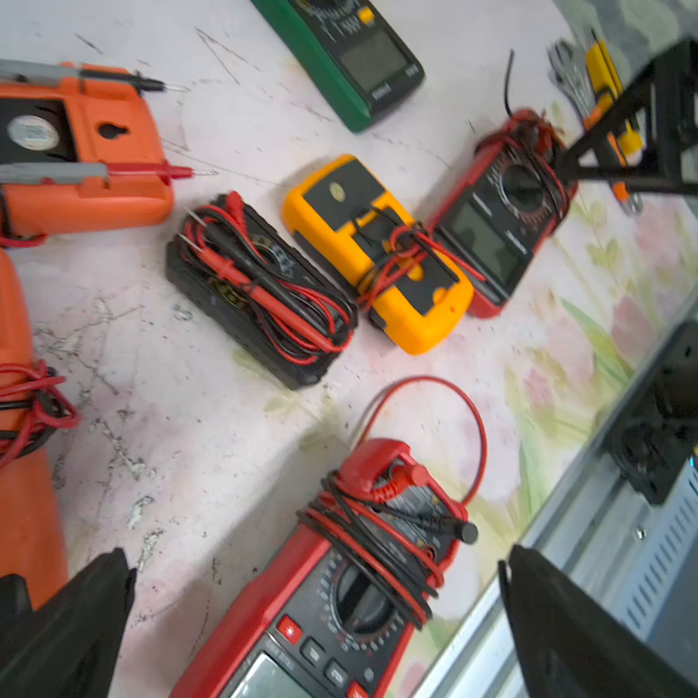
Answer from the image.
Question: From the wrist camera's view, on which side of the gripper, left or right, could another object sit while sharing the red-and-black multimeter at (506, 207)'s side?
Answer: right

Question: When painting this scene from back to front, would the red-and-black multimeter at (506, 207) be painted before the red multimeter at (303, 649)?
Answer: yes

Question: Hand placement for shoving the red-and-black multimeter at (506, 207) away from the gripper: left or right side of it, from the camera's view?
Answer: left

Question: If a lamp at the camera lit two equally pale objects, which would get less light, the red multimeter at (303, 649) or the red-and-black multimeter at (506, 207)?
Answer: the red-and-black multimeter

